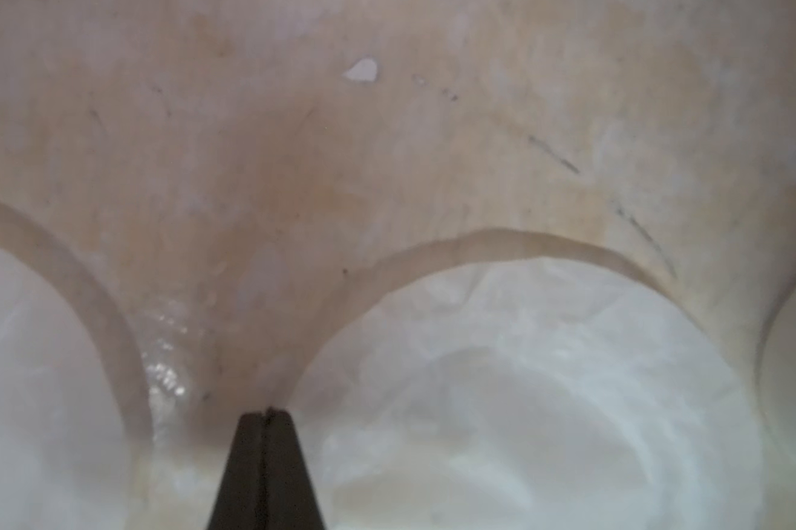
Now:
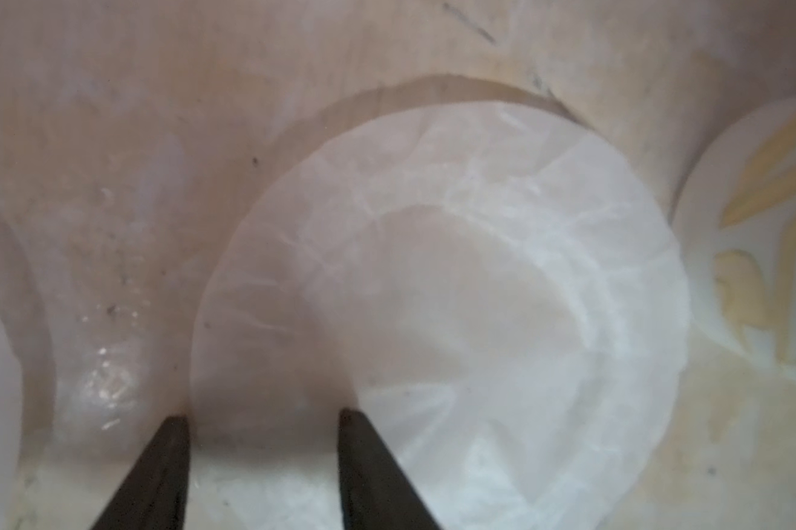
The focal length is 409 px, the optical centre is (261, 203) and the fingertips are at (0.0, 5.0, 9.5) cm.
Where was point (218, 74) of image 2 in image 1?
[315, 193]
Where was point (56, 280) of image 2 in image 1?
[161, 365]
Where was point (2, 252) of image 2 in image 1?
[116, 338]
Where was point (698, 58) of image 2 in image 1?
[791, 193]
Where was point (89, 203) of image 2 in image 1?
[194, 301]
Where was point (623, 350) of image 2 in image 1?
[693, 488]
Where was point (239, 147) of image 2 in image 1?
[331, 258]
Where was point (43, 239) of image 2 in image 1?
[152, 328]
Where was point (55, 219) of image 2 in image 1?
[164, 312]
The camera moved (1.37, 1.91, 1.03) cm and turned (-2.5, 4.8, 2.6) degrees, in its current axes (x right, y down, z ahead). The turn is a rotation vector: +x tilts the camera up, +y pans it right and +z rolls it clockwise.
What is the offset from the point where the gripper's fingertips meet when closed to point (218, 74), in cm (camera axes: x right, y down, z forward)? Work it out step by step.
In image 1: (315, 193)
Lens distortion: small
With the camera's turn undone = (315, 193) rotated by (2.5, -4.8, -2.6) degrees = (280, 174)
Disparity in y = 174 − 74 = 100 px
Pixels from centre = 174 − 203 = -29 px
Depth = (focal length × move down − pixels from centre × move ahead) / disparity = (409 × 1.91 − (-29) × 1.03) / 100 = (781.19 − (-29.87)) / 100 = 811.06 / 100 = 8.1 cm
Right of the camera ≈ -0.9 cm
Down from the camera ≈ -2.4 cm
From the fingertips = (right, down, depth) − fingertips = (-0.9, -2.4, 8.1) − (0.0, 5.0, 9.5) = (-0.9, -7.4, -1.4) cm
Would closing now pinch that exact spot? no
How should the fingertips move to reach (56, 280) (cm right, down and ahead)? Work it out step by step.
In image 1: (161, 365)
Lens distortion: small
With the camera's turn undone = (161, 365) rotated by (2.5, -4.8, -2.6) degrees = (133, 353)
Disparity in x = 133 − 56 = 77 px
Pixels from centre = 133 − 261 = -128 px
Depth = (focal length × move right − pixels from centre × move ahead) / disparity = (409 × 1.37 − (-128) × 1.03) / 77 = (560.33 − (-131.84)) / 77 = 692.17 / 77 = 9.0 cm
Right of the camera = (x − centre x) × depth / focal length = (56 − 261) × 9.0 / 409 = -4.5 cm
Down from the camera = (y − centre y) × depth / focal length = (280 − 203) × 9.0 / 409 = 1.7 cm
From the fingertips = (right, down, depth) − fingertips = (-4.5, 1.7, 9.0) − (0.0, 5.0, 9.5) = (-4.5, -3.3, -0.5) cm
Would closing now pinch that exact spot? no
